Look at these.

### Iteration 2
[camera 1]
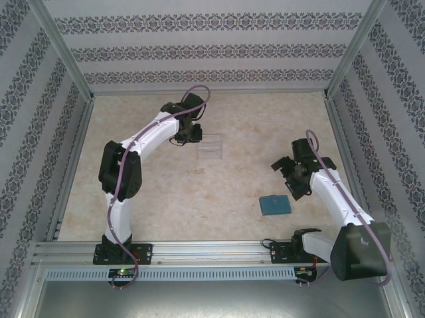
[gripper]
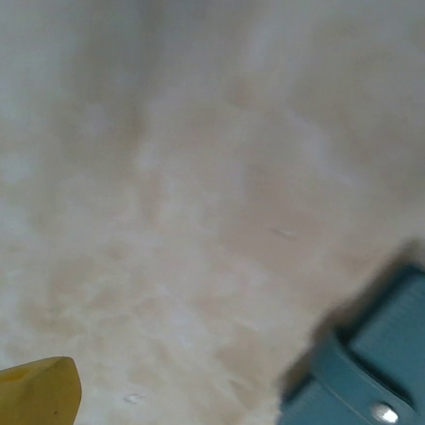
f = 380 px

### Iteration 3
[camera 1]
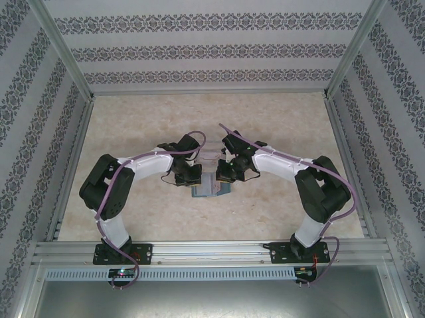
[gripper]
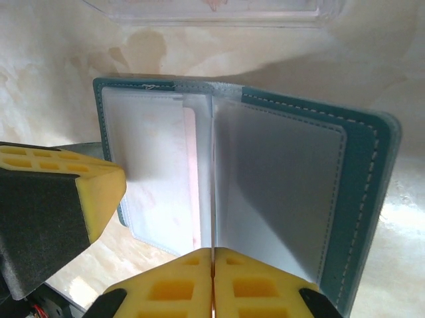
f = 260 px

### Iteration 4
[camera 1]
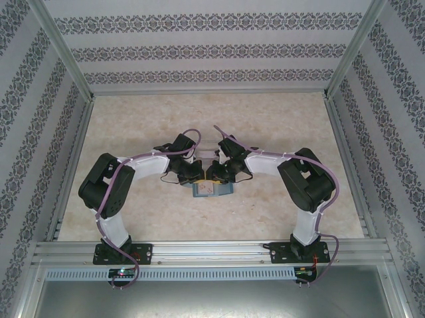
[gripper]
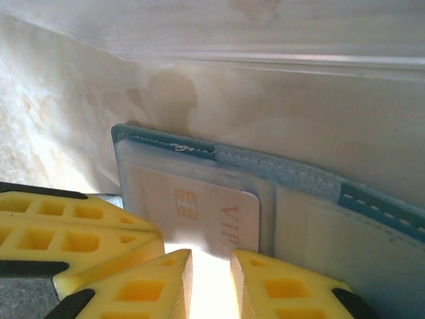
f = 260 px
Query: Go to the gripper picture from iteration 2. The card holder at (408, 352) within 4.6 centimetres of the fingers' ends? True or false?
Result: False
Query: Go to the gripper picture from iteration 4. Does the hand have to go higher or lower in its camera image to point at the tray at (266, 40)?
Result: Up
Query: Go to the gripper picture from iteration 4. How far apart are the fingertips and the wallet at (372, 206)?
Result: Approx. 5.5 centimetres
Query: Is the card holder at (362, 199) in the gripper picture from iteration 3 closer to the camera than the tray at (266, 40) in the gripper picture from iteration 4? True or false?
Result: False
